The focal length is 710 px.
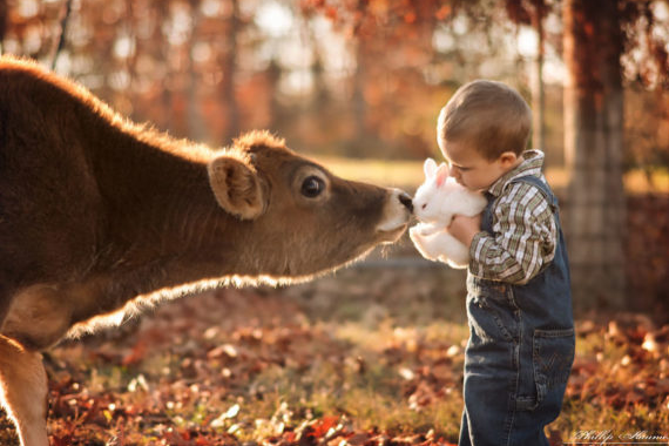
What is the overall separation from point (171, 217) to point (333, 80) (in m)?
39.6

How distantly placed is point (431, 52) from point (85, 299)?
14.6 m

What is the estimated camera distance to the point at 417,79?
36.7 m

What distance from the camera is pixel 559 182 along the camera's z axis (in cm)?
1622

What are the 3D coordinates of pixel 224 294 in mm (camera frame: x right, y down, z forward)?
(-1617, 1047, 10554)

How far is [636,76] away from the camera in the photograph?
23.5 feet

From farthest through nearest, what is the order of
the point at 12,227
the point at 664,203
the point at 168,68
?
the point at 168,68 → the point at 664,203 → the point at 12,227

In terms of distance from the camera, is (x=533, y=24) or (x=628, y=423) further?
(x=533, y=24)

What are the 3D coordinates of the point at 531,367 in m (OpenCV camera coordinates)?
(0.96, 0.71, 3.47)

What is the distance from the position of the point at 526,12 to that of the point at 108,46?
23.0 metres

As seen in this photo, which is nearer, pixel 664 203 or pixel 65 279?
pixel 65 279

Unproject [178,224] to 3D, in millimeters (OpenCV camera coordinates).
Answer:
(-904, 10, 4162)

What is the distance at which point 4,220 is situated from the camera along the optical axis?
3529 millimetres

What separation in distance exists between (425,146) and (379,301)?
2246cm

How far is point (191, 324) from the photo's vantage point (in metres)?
8.45

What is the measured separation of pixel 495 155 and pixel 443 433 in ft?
7.43

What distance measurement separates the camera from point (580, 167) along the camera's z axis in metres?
8.51

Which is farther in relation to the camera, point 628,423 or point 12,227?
point 628,423

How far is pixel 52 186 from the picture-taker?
3.68 meters

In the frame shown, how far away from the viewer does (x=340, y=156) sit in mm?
32484

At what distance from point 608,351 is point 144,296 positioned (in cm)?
431

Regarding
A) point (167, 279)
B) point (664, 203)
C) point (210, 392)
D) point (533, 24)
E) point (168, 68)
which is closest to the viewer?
point (167, 279)

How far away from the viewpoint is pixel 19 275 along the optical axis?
11.6 feet
